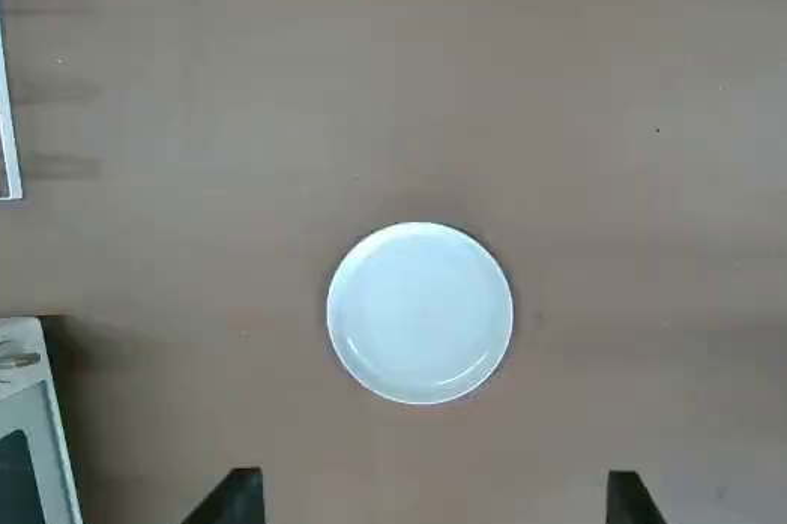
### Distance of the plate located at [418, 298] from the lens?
58.5cm or so.

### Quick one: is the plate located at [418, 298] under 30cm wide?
Yes

